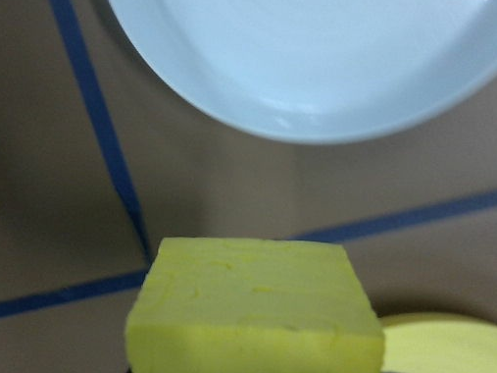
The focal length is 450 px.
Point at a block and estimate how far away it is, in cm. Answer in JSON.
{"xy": [248, 330], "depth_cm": 10.8}
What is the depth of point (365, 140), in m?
0.219
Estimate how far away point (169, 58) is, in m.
0.200
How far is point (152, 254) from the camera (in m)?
0.244
